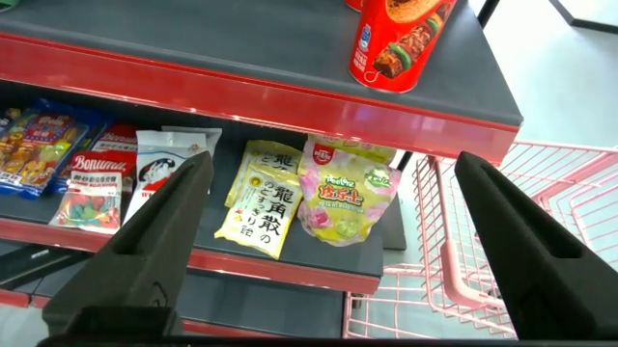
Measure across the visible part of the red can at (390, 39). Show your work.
Physical span ≈ 6.0 cm
Edges: (357, 33), (432, 48)
Apparent span = √((432 - 357)² + (48 - 33)²) = 76 px
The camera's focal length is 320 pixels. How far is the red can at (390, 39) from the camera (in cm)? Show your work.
Depth = focal length × physical span / apparent span = 320 × 6.0 / 76 = 25.3 cm
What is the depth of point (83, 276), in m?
0.072
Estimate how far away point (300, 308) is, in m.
0.943
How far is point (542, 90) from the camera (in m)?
2.233
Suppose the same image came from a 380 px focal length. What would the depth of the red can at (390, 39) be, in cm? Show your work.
Depth = focal length × physical span / apparent span = 380 × 6.0 / 76 = 30.0 cm
